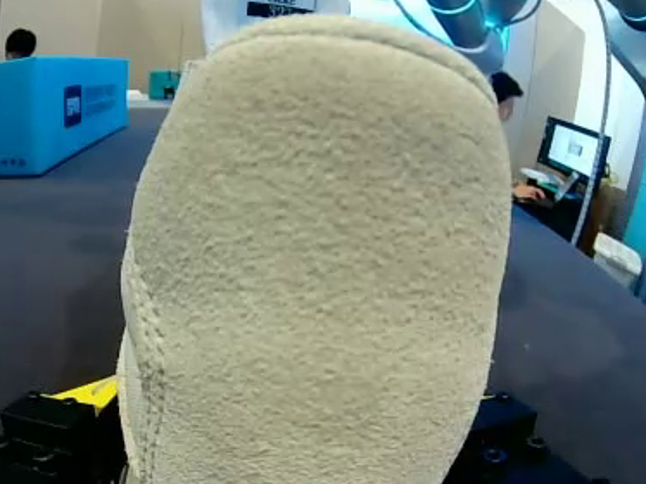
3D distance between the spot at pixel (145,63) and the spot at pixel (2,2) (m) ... 1.19
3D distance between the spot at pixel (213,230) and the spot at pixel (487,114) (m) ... 0.05
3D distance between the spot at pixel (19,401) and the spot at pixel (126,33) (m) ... 2.75
